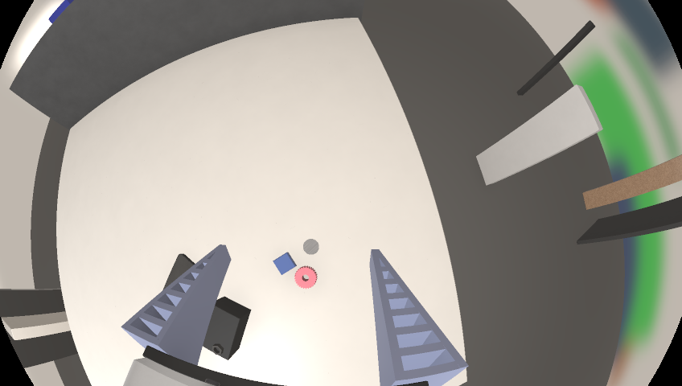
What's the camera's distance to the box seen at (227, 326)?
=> 26.4 centimetres.
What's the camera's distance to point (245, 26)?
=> 43.2 centimetres.
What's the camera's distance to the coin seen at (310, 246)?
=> 35.0 centimetres.
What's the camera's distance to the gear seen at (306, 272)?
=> 32.1 centimetres.
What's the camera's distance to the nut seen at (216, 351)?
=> 24.9 centimetres.
